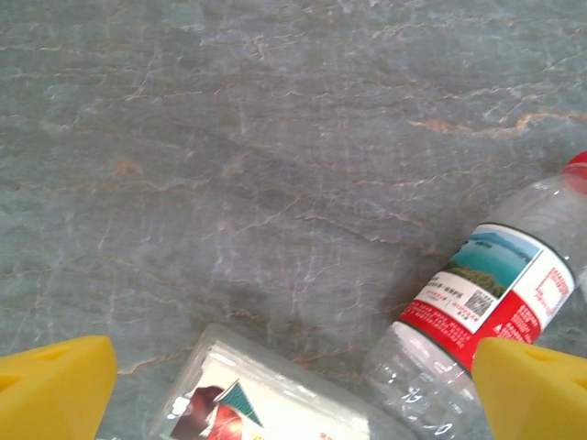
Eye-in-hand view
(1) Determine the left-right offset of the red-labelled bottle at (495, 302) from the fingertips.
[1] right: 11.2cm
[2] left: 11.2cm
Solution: [1] right: 11.2cm
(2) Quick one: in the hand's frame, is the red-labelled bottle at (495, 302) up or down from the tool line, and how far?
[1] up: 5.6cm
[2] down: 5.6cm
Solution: [2] down: 5.6cm
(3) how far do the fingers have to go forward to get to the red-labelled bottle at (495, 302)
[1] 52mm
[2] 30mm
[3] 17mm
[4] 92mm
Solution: [4] 92mm
